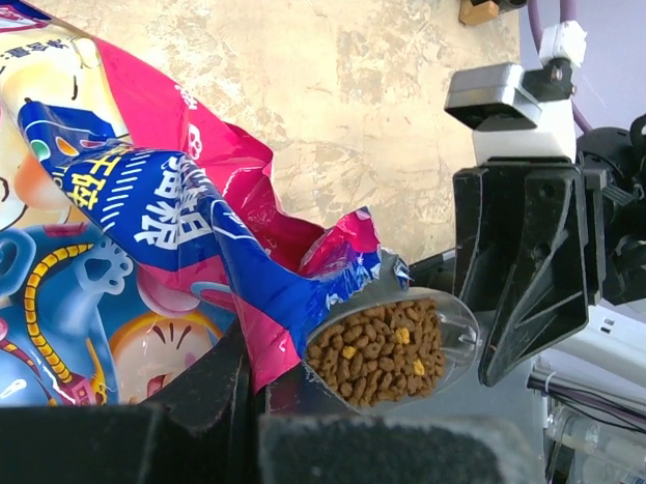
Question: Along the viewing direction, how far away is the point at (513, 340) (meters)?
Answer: Approx. 0.261 m

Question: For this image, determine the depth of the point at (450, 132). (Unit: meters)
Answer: Approx. 0.644 m

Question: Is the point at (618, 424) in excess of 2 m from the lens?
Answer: Nope

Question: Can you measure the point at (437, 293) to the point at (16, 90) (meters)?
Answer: Approx. 0.223 m

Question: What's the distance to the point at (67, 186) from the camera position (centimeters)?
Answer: Approx. 15.1 cm

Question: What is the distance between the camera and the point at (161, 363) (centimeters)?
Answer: Approx. 17.0 cm

